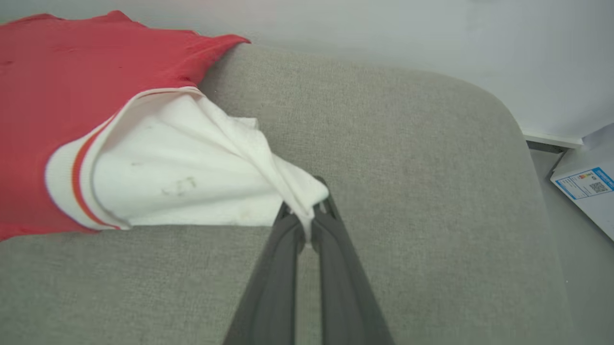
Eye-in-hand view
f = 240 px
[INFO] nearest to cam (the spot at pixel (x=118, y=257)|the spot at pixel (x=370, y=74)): the spot at pixel (x=118, y=257)
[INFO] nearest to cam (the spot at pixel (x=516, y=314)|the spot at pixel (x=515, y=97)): the spot at pixel (x=516, y=314)
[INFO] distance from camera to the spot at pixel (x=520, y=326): 17.9 cm
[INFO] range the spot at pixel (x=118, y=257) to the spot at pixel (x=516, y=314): 32.0 cm
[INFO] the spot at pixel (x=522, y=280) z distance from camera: 19.6 cm
